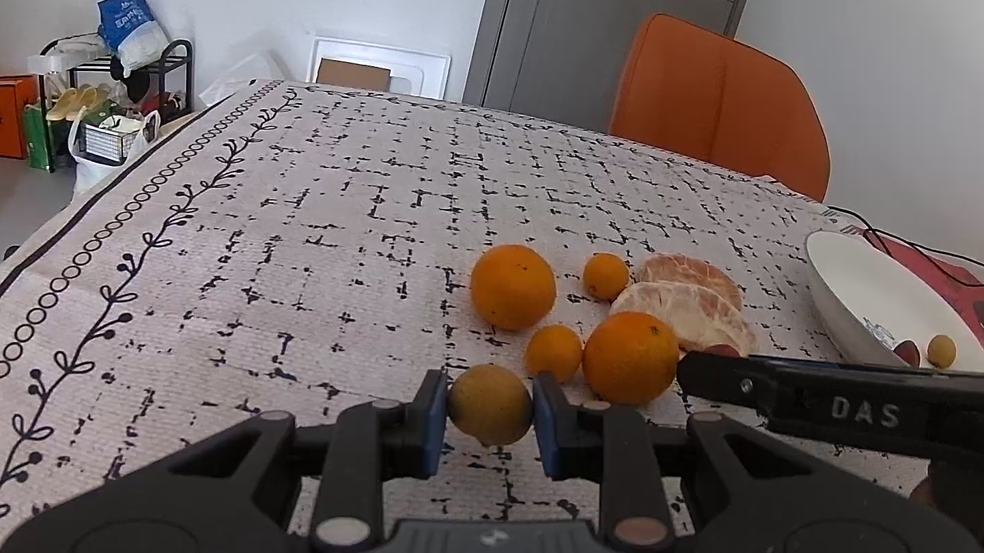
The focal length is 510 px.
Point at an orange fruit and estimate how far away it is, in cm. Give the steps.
Position in the image: (511, 276)
Edge pixels: (470, 288), (556, 288)
Span in the image = 556 - 470 = 86 px
Real span ~ 3.8 cm
Depth = focal length * real span / span in the image = 510 * 3.8 / 86 = 22.5 cm
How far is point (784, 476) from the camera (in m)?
0.07
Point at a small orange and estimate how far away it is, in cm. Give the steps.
Position in the image: (552, 350)
Edge pixels: (527, 345), (581, 358)
Span in the image = sqrt((581 - 527)**2 + (358 - 345)**2) = 56 px
Real span ~ 2.3 cm
Depth = focal length * real span / span in the image = 510 * 2.3 / 56 = 20.9 cm
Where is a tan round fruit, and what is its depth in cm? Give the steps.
Position in the image: (488, 396)
Edge pixels: (472, 435), (512, 373)
Span in the image = sqrt((512 - 472)**2 + (435 - 373)**2) = 74 px
Real span ~ 2.1 cm
Depth = focal length * real span / span in the image = 510 * 2.1 / 74 = 14.5 cm
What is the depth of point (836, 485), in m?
0.06
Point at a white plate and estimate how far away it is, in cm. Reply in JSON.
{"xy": [856, 282], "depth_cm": 34.9}
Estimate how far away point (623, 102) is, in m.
0.69
